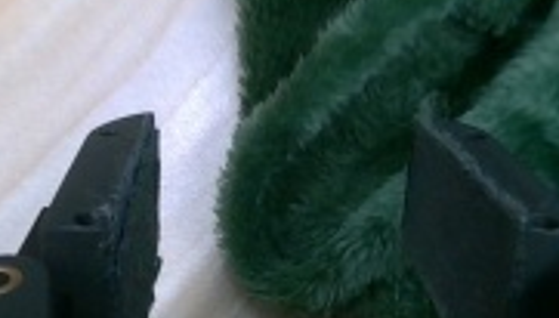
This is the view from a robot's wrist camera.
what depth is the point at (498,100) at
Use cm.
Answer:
~12.1 centimetres
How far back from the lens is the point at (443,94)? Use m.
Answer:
~0.127 metres
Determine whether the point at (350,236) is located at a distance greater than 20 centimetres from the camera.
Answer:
nope
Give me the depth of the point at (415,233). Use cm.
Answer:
~9.7 centimetres
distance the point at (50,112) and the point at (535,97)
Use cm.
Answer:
~10.0 centimetres
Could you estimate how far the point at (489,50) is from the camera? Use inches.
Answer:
~5.0 inches
